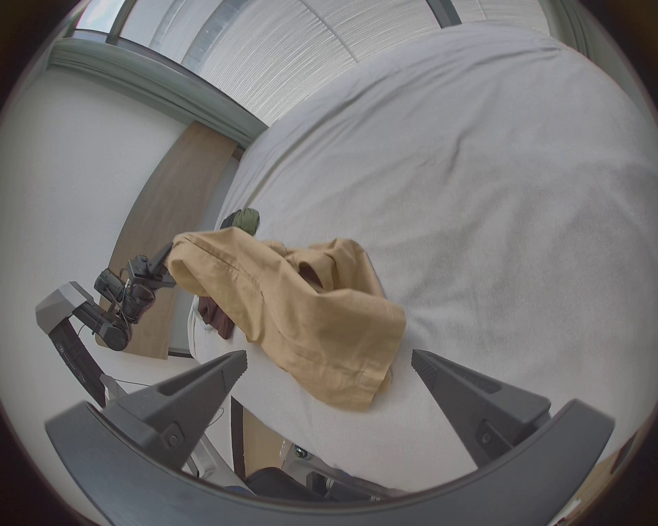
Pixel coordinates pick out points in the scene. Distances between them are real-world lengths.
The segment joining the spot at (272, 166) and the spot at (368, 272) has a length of 22.5 inches.
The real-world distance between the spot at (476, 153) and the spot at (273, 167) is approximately 24.1 inches.
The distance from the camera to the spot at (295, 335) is 6.7 inches.
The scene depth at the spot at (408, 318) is 7.7 inches.
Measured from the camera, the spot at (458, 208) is 7.4 inches away.
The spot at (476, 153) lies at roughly 7.1 inches from the camera.
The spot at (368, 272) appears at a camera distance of 9.5 inches.
